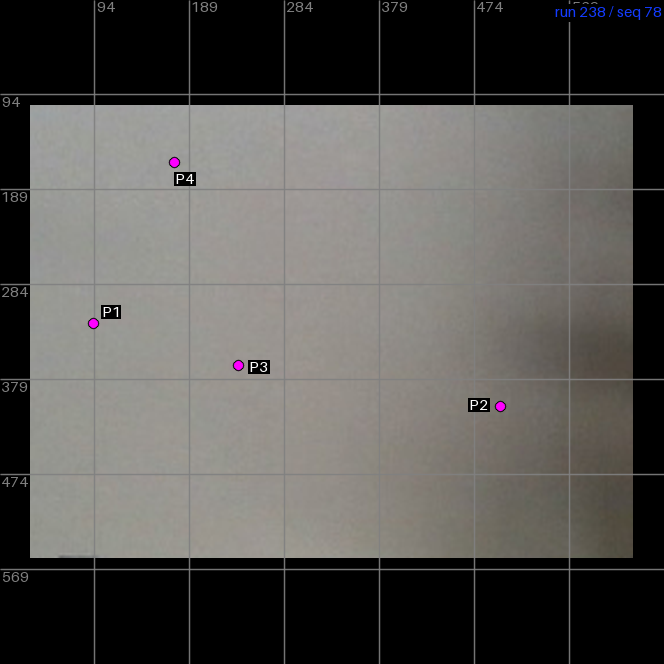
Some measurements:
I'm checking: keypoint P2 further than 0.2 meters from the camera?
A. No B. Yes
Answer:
B
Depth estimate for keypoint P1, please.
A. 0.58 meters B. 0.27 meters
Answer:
A
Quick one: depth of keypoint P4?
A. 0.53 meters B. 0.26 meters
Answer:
A
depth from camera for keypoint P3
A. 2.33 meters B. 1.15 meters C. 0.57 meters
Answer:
C
